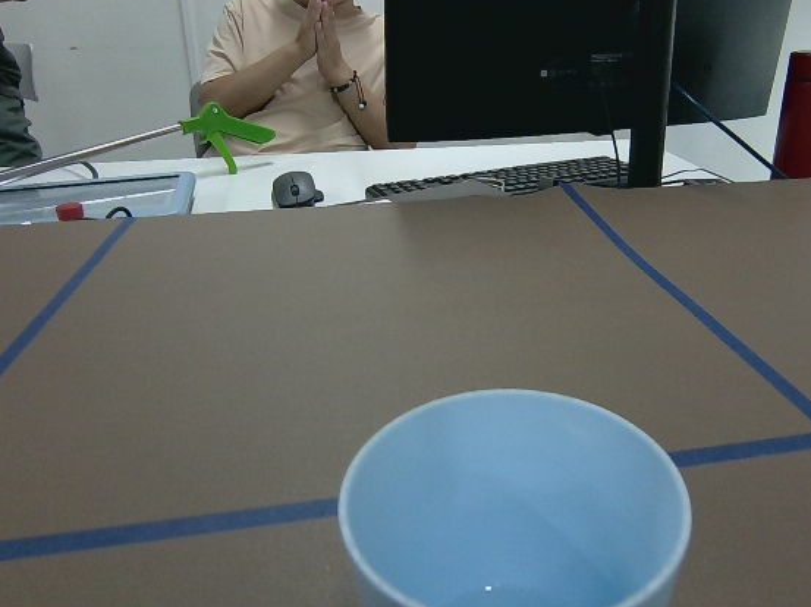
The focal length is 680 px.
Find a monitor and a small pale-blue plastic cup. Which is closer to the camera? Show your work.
Monitor: pixel (516, 37), depth ≈ 72.8 cm
Small pale-blue plastic cup: pixel (493, 499), depth ≈ 19.3 cm
Comparison: 19.3 < 72.8
Closer: small pale-blue plastic cup
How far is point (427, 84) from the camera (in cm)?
71.7
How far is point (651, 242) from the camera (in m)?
0.54
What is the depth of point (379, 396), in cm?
33.8
